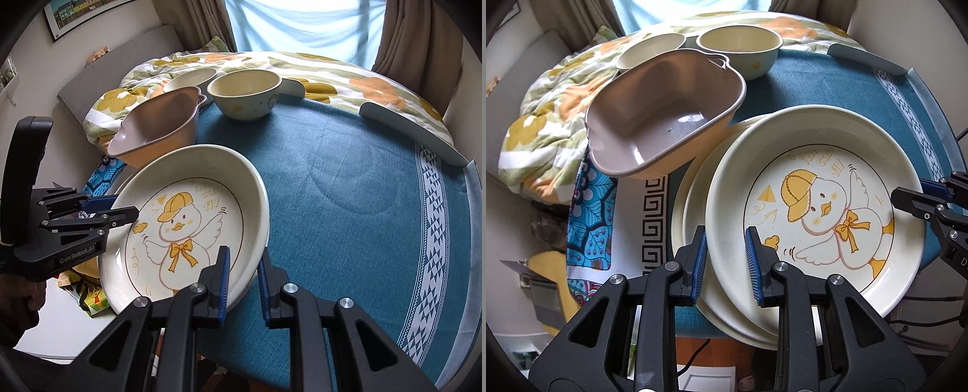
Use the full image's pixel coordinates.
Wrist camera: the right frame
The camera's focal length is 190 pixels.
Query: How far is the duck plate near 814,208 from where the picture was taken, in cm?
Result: That's 13.4 centimeters.
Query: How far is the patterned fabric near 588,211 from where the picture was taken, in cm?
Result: That's 16.9 centimeters.
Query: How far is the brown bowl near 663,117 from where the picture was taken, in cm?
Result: That's 20.8 centimeters.
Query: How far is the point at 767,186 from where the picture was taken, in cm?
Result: That's 14.5 centimeters.
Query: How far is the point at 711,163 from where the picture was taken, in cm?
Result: That's 14.5 centimeters.
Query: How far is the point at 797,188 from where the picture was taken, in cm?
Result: That's 14.1 centimeters.
